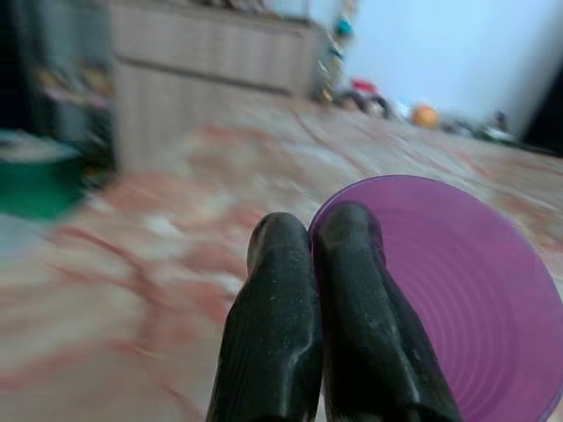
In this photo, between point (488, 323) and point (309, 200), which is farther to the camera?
point (309, 200)

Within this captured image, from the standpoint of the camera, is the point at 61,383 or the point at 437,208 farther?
the point at 61,383

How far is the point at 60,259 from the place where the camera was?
0.281m

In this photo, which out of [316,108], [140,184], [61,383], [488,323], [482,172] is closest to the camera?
[488,323]

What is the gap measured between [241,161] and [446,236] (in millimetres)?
410

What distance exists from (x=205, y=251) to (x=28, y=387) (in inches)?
6.11

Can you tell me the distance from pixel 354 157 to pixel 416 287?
0.494m

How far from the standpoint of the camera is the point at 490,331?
11.0 cm

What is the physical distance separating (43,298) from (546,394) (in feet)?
0.930

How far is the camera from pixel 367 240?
0.081 metres

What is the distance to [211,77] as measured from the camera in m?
1.013

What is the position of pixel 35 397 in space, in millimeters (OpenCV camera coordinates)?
(-135, 102, 190)

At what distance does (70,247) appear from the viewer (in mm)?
294

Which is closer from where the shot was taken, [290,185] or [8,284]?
[8,284]

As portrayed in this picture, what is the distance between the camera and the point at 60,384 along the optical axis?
19.8 cm

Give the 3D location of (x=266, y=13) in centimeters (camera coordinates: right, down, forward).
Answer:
(-5.9, -63.5, 114.2)

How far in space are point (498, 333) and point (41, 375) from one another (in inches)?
9.10

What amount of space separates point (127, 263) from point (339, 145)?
0.452 metres

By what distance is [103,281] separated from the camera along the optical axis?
0.268 meters

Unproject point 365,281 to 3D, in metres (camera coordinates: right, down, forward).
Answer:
(0.015, 0.013, 0.066)

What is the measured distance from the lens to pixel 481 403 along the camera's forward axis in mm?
100

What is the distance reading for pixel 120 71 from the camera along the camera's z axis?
3.440 feet

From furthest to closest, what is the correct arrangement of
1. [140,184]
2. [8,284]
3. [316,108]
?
[316,108]
[140,184]
[8,284]
